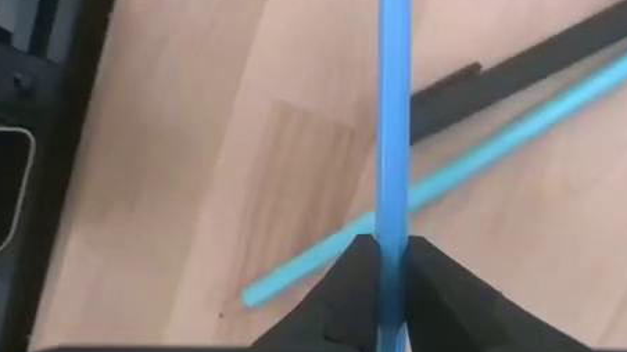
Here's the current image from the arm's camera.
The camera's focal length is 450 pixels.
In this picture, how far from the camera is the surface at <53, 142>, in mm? I'd say 153 mm.
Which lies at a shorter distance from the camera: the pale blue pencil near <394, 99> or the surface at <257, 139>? The nearer one is the pale blue pencil near <394, 99>.
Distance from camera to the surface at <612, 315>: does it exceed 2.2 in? yes
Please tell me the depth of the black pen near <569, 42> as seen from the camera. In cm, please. Somewhere near 12.5 cm.
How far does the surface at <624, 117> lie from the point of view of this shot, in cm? 13.0 cm.
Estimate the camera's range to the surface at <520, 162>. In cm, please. I'd say 13.6 cm.
